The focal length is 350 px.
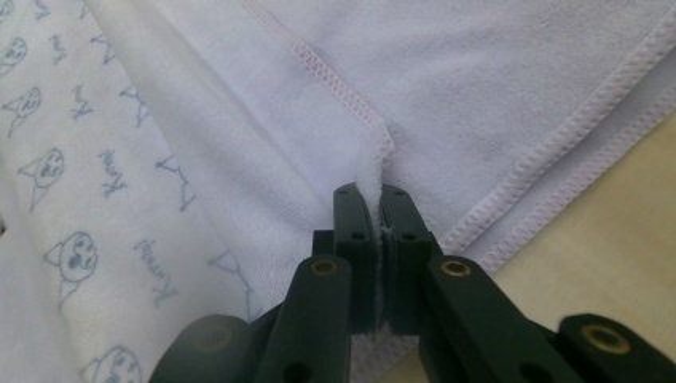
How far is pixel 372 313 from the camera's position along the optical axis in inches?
3.12

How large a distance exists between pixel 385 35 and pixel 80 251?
0.16m

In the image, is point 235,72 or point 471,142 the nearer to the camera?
point 471,142

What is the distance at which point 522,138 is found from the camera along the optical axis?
106 millimetres

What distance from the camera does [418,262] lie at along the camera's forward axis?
0.08m

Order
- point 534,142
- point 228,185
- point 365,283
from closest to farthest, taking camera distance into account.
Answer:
point 365,283 < point 534,142 < point 228,185

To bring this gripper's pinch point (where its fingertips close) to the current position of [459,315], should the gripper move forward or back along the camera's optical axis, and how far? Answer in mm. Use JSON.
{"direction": "back", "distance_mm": 56}

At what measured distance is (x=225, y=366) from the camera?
0.159 ft

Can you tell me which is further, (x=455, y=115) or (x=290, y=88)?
(x=290, y=88)

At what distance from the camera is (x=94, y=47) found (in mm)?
198

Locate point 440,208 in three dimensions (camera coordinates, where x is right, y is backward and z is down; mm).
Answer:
(32, -106, 5)

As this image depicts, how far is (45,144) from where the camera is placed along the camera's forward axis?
7.31 inches

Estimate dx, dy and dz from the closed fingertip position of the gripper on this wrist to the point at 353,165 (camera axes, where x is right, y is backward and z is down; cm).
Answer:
(-0.3, -1.3, -1.6)

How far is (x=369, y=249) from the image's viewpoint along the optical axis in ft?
0.25

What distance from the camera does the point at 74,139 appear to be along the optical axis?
182 mm

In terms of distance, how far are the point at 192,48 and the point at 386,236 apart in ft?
0.52

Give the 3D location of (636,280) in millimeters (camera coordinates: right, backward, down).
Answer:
(91, -105, 27)

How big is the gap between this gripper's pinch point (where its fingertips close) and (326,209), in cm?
1.4

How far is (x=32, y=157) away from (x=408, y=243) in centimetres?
21.1

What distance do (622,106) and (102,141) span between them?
21.5cm

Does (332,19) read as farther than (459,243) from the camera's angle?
Yes

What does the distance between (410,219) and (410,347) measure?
1.40 inches

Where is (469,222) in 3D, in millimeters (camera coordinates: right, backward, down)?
(38, -98, 9)

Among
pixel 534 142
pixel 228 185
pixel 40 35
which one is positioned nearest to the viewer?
pixel 534 142

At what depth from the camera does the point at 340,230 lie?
8.0 centimetres

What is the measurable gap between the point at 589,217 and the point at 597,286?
0.02 m

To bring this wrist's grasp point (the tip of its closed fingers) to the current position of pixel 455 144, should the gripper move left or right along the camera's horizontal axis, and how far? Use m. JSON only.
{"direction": "right", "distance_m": 0.030}
